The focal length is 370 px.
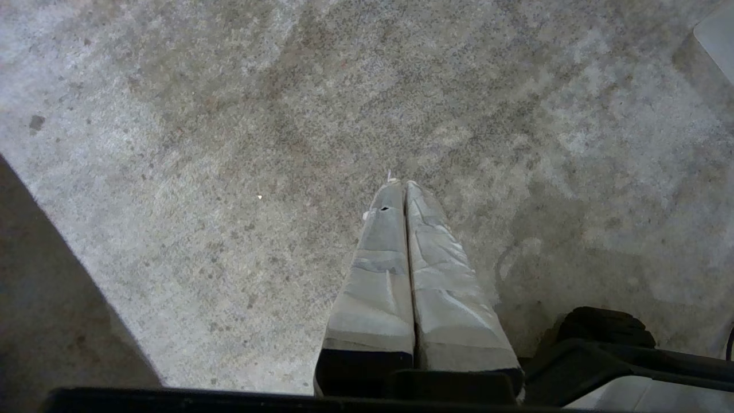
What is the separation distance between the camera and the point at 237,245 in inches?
21.19

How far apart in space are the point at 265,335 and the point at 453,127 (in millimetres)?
410

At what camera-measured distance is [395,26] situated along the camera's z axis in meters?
0.52

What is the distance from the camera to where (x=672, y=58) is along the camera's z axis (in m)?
0.53

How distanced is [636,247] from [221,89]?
0.65 metres

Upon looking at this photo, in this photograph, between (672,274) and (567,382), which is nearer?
(567,382)

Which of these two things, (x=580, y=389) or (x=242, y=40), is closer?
(x=580, y=389)

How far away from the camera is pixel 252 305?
0.55 metres

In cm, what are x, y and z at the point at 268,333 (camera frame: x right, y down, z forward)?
(-14.4, 17.8, 54.9)

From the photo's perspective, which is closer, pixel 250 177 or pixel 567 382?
pixel 567 382

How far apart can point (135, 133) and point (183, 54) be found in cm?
13.1

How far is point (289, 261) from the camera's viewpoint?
54.1 centimetres

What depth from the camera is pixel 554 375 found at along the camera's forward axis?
36.1 cm

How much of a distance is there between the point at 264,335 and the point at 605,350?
1.412ft

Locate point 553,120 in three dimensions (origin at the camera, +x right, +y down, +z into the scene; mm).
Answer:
(271, -134, 532)

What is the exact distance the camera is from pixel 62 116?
52.3 centimetres

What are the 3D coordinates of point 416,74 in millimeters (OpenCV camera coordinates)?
(71, -197, 525)

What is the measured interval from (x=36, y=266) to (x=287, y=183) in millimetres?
383

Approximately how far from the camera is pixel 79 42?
516 millimetres

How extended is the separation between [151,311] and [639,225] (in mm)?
732

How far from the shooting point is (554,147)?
1.755 ft
